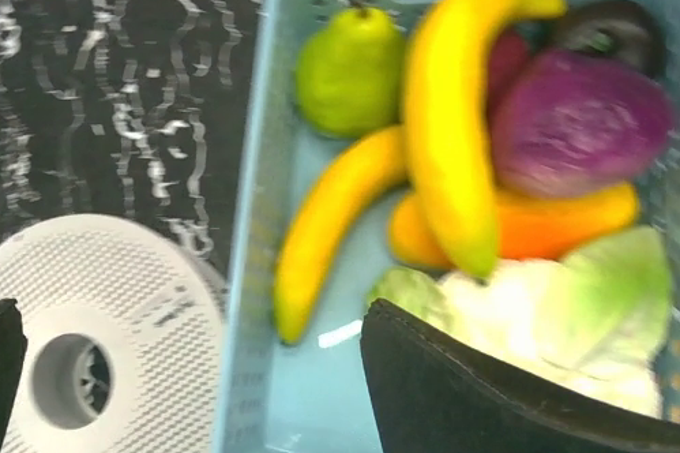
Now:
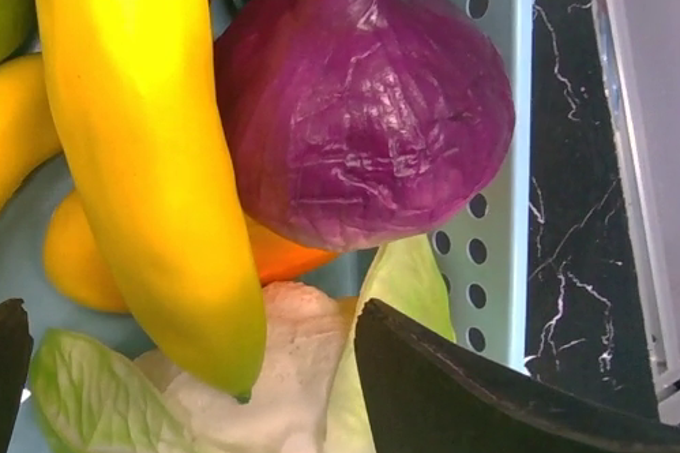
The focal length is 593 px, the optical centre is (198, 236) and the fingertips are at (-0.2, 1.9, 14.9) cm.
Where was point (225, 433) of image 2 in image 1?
[470, 307]
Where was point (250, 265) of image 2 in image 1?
[490, 194]
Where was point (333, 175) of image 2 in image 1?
[535, 136]
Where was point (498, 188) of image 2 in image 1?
out of view
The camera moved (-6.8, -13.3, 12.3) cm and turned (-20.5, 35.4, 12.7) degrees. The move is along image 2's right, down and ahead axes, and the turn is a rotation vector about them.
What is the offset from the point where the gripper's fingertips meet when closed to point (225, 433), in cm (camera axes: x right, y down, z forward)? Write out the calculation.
Same point in image 1: (470, 307)
Lens distortion: small
Without the rotation = (470, 307) rotated by (20.5, -35.4, -12.7) degrees = (71, 71)
Disparity in y = 71 − 433 = -362 px
Pixels from centre = 71 − 236 = -165 px
Depth = (focal length × move down − pixels from centre × move ahead) ÷ disparity = (593 × (-13.3) − (-165) × 12.3) ÷ (-362) = (-7886.9 − (-2029.5)) ÷ (-362) = -5857.4 ÷ (-362) = 16.2 cm
Right of the camera = (x − centre x) × depth ÷ focal length = (225 − 198) × 16.2 ÷ 593 = 0.7 cm
Down from the camera = (y − centre y) × depth ÷ focal length = (433 − 236) × 16.2 ÷ 593 = 5.4 cm
Offset = (right, down, depth) − fingertips = (0.7, 5.4, 16.2) − (-0.2, 1.9, 14.9) = (0.9, 3.5, 1.3) cm
Between the fingers? no
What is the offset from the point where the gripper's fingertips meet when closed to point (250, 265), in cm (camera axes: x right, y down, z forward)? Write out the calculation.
Same point in image 1: (490, 194)
Lens distortion: small
Without the rotation = (490, 194) rotated by (20.5, -35.4, -12.7) degrees = (69, -50)
Disparity in y = -50 − 265 = -315 px
Pixels from centre = -50 − 236 = -286 px
Depth = (focal length × move down − pixels from centre × move ahead) ÷ disparity = (593 × (-13.3) − (-286) × 12.3) ÷ (-315) = (-7886.9 − (-3517.8)) ÷ (-315) = -4369.1 ÷ (-315) = 13.9 cm
Right of the camera = (x − centre x) × depth ÷ focal length = (250 − 198) × 13.9 ÷ 593 = 1.2 cm
Down from the camera = (y − centre y) × depth ÷ focal length = (265 − 236) × 13.9 ÷ 593 = 0.7 cm
Offset = (right, down, depth) − fingertips = (1.2, 0.7, 13.9) − (-0.2, 1.9, 14.9) = (1.4, -1.2, -1.0) cm
Between the fingers? maybe
